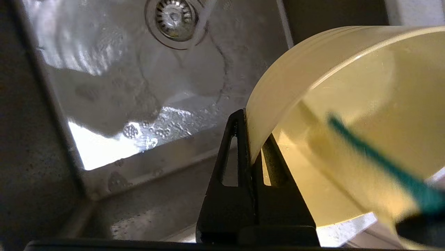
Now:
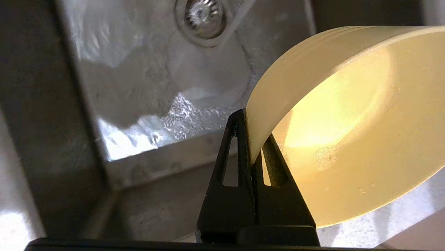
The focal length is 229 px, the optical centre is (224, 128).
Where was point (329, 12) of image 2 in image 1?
[299, 9]
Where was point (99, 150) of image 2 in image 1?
[73, 160]
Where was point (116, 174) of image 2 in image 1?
[93, 184]
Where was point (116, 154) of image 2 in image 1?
[93, 163]
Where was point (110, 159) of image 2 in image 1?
[84, 168]
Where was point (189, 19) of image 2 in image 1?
[162, 22]
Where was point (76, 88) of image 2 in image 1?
[44, 97]
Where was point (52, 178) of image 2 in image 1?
[13, 193]
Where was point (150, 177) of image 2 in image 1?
[129, 185]
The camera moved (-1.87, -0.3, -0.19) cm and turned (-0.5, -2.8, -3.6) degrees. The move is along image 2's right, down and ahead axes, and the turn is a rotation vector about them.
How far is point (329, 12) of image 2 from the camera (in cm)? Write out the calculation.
In image 1: (299, 9)
Lens distortion: small
Without the rotation = (299, 9) rotated by (0.5, 2.8, 3.6) degrees = (320, 10)
Disparity in x = 320 - 329 = -9 px, too small to triangulate
Depth ~ 45.0 cm
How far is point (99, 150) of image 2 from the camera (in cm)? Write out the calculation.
In image 1: (73, 160)
Lens distortion: small
Without the rotation = (73, 160) rotated by (0.5, 2.8, 3.6) degrees = (87, 148)
Disparity in x = 87 - 99 = -12 px
Pixels from centre = 87 - 224 = -137 px
Depth = (focal length * move right - pixels from centre * move ahead) / disparity = (229 * (-1.87) - (-137) * (-0.19)) / (-12) = (-428.23 - 26.03) / (-12) = -454.26 / (-12) = 37.9 cm
